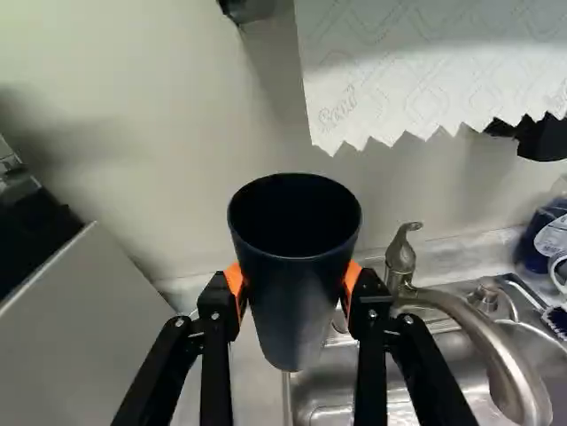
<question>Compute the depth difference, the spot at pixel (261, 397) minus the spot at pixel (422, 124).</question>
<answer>9.0 in</answer>
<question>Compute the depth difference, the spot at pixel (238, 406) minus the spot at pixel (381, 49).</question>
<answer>9.3 in</answer>
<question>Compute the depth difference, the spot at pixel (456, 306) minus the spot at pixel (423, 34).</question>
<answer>4.9 in</answer>
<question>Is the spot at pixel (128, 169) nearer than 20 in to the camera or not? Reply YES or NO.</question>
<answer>YES</answer>
